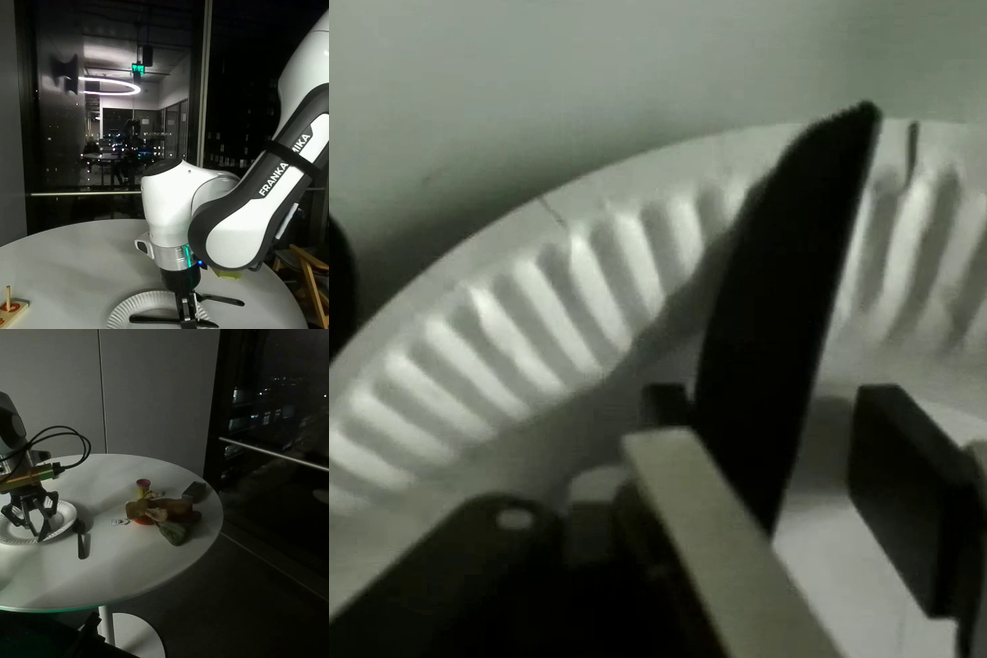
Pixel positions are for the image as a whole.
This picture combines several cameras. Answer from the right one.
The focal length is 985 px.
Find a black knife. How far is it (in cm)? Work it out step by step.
Location: (774, 321)
Edges: (715, 292), (829, 323)
Size in the image = √((829 − 715)² + (323 − 292)²) = 118 px
True size ≈ 1.8 cm
Distance = focal length × true size ÷ size in the image = 985 × 1.8 ÷ 118 = 15.0 cm
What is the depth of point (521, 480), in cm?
17.6
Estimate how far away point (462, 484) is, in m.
0.17
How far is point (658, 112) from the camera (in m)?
0.17
